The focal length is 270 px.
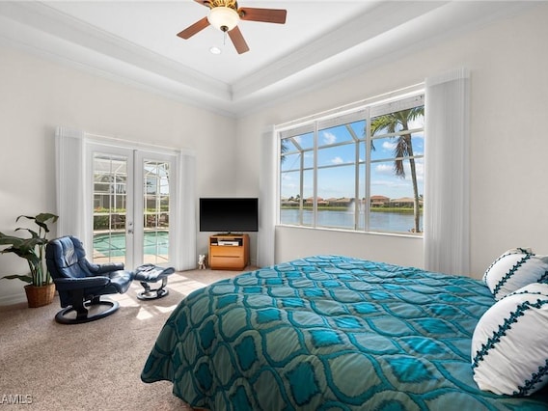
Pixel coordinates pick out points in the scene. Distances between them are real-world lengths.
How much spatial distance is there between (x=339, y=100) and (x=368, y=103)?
47 cm

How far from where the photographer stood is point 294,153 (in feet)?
16.3

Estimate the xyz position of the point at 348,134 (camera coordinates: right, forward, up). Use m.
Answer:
(1.16, 4.19, 1.10)

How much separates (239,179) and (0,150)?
353 centimetres

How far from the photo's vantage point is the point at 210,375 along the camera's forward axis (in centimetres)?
138

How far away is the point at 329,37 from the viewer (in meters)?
3.45

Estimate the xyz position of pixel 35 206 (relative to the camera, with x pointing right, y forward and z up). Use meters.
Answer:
(-3.04, 3.47, -0.02)

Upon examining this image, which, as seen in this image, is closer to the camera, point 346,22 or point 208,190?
point 346,22

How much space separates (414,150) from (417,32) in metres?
1.33

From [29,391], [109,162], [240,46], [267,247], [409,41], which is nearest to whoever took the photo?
[29,391]

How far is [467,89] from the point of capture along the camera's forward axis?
2911mm

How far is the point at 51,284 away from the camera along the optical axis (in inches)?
130

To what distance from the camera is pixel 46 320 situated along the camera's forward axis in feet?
9.27

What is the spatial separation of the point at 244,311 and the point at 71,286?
2269mm

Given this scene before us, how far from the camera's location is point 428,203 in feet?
10.4

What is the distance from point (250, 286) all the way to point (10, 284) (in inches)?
134

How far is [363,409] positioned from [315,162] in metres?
4.03

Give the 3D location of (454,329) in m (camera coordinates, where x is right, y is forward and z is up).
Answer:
(0.82, 1.23, -0.56)

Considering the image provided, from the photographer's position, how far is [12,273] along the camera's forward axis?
3317mm

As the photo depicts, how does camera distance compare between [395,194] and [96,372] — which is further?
[395,194]

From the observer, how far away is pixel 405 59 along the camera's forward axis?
339 cm

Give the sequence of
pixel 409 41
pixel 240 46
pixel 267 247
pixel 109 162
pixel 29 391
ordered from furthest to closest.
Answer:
pixel 267 247
pixel 109 162
pixel 409 41
pixel 240 46
pixel 29 391

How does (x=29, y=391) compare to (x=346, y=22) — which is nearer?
(x=29, y=391)
